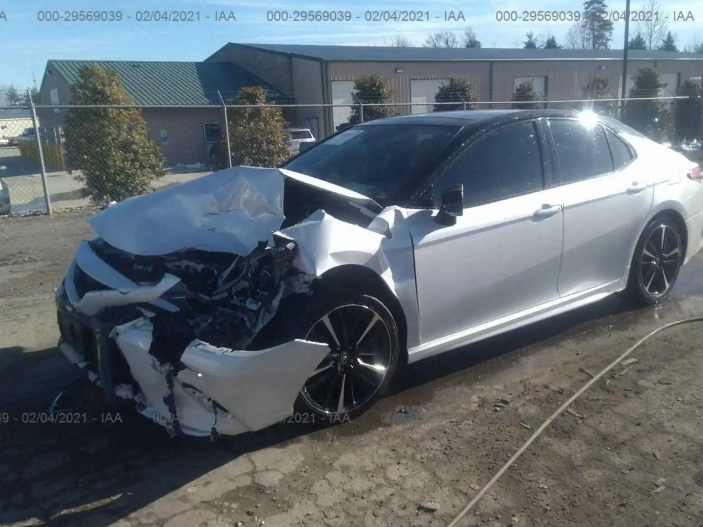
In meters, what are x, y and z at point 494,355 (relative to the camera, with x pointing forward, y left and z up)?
(4.66, -1.02, -0.66)

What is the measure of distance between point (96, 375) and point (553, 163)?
327 centimetres

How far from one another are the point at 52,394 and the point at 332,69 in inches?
1113

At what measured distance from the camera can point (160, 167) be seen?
12.7 m

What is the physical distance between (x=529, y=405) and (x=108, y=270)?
8.44 ft

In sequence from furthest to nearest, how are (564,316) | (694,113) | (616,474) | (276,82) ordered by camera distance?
(276,82), (694,113), (564,316), (616,474)

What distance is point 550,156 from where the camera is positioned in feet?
15.2

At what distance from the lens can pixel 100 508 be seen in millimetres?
3081

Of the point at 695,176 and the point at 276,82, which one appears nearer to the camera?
the point at 695,176

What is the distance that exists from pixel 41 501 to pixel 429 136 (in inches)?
122

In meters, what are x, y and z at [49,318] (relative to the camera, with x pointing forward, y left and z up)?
(5.70, 2.58, -0.47)

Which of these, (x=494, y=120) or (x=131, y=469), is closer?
(x=131, y=469)

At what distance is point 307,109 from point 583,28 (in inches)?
2058

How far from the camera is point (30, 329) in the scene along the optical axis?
5460mm

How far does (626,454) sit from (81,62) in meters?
35.7

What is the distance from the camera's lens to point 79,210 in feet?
35.8

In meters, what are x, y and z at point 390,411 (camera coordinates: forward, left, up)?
(3.92, -0.24, -0.88)

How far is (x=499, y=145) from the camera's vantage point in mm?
4376

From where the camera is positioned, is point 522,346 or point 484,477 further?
point 522,346

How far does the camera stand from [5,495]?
3.21 meters

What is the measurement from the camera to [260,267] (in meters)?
3.46

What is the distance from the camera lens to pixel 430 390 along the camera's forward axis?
417 centimetres

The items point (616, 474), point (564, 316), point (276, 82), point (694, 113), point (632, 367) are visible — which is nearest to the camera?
point (616, 474)
